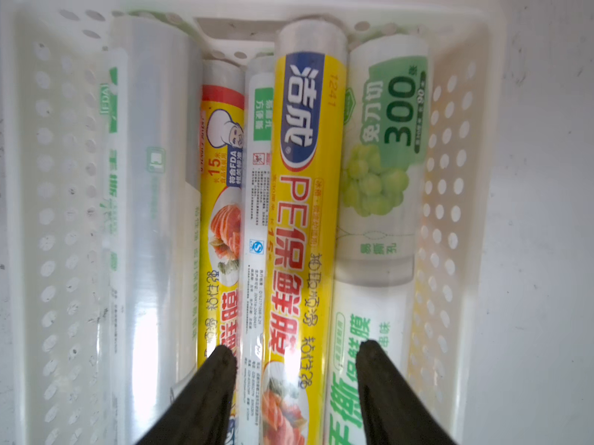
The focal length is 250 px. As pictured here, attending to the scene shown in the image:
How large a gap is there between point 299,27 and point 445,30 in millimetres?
82

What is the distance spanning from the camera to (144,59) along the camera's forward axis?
0.13 metres

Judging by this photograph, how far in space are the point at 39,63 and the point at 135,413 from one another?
0.631ft

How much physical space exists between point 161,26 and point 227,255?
132mm

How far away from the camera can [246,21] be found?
143mm

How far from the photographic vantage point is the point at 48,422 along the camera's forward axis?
150 millimetres

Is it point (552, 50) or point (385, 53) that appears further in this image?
point (552, 50)

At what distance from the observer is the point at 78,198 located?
15.9 cm

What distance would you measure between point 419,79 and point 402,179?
0.05 m

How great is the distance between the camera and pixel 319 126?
13.6cm

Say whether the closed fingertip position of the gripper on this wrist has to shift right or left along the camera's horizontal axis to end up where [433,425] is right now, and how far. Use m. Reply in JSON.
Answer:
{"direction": "right", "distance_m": 0.037}

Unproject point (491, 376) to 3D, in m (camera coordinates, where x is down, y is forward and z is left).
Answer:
(0.128, 0.230, -0.172)

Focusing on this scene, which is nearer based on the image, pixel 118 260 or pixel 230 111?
pixel 118 260

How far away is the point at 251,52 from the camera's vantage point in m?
0.16

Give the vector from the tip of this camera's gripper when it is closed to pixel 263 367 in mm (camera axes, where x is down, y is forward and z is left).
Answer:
(32, 56, 18)

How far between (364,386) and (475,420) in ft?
0.75

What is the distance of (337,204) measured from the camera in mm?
146

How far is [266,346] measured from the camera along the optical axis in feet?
0.49

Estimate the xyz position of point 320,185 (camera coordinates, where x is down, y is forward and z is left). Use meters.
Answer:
(-0.019, 0.138, -0.013)

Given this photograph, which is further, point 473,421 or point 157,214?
point 473,421

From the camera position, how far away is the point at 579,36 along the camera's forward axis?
210 mm

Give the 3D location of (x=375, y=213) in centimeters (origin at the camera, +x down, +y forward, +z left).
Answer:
(-0.5, 13.4, -4.2)

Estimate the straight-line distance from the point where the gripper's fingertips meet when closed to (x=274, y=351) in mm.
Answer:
53

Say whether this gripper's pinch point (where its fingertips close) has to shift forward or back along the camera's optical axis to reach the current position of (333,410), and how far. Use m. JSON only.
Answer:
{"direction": "forward", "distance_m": 0.051}

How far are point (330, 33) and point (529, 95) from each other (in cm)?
19.0
